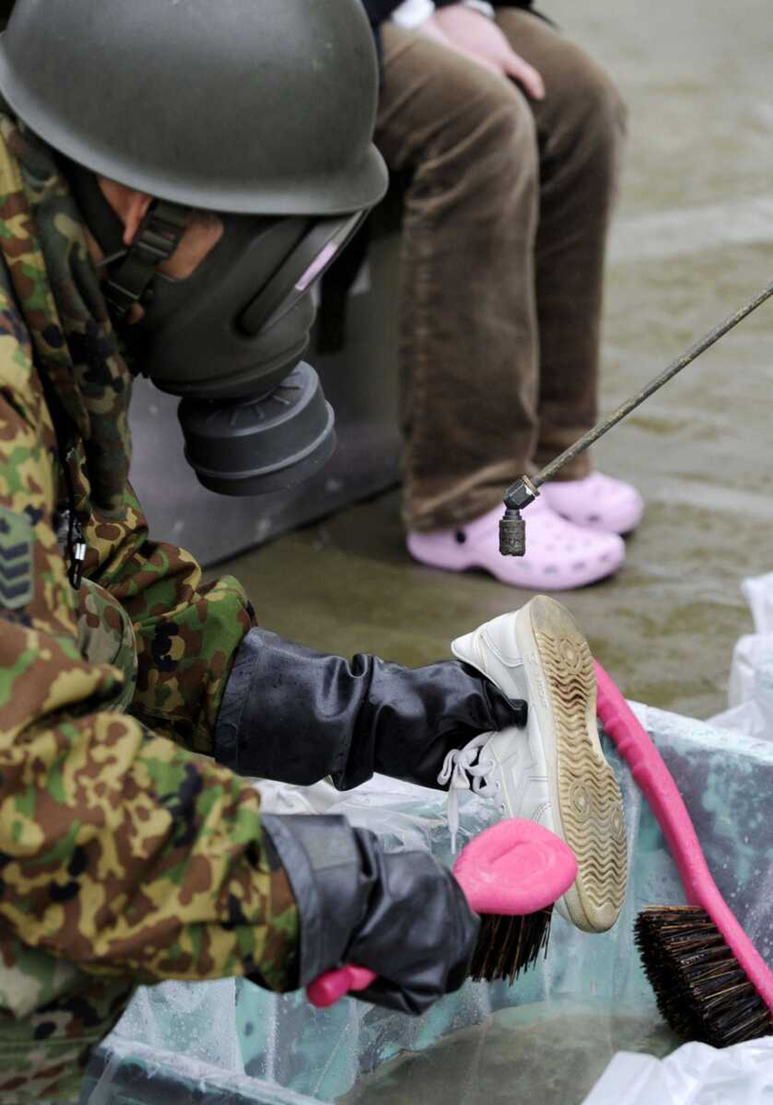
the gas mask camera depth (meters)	1.7
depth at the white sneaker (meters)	1.9
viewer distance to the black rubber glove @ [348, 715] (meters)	1.9
